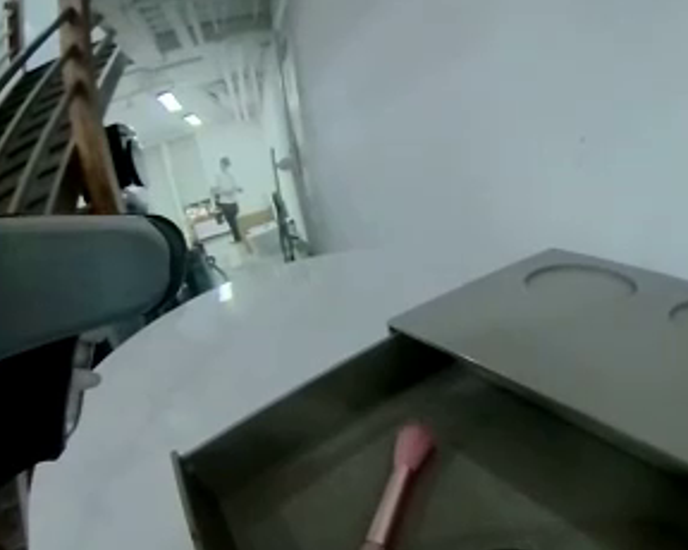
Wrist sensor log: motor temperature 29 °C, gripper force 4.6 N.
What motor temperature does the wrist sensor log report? The reported motor temperature is 29 °C.
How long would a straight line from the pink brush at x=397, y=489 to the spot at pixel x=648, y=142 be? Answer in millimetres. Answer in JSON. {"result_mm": 387}
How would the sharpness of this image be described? Somewhat soft and blurry
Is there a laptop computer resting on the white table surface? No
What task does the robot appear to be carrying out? Possibly placing or retrieving a brush in a drawer
